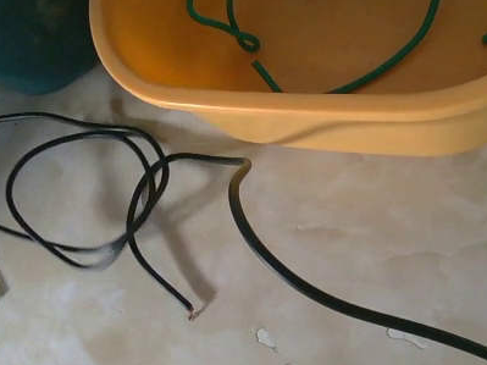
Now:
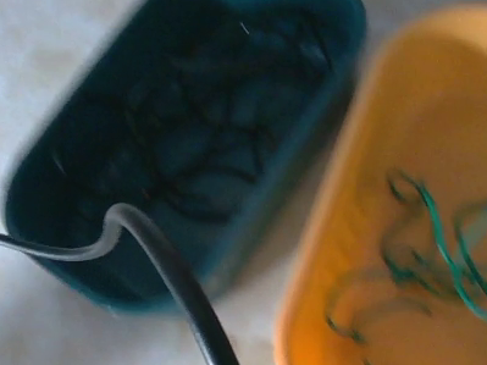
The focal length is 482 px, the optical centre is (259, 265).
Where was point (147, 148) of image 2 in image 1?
out of view
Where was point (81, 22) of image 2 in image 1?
out of view
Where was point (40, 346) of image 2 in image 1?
out of view
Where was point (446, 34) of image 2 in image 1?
out of view
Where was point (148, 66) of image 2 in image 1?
out of view
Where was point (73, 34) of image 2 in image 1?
out of view
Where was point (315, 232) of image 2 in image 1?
out of view
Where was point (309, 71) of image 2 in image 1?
out of view
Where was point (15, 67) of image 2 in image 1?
out of view
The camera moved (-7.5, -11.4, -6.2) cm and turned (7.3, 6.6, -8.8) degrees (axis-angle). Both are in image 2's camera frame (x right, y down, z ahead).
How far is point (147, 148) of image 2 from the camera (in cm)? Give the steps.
Same point in image 1: out of view, so can't triangulate
Depth ≈ 36.6 cm
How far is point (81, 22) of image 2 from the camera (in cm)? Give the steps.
Same point in image 1: out of view, so can't triangulate
Depth ≈ 43.7 cm
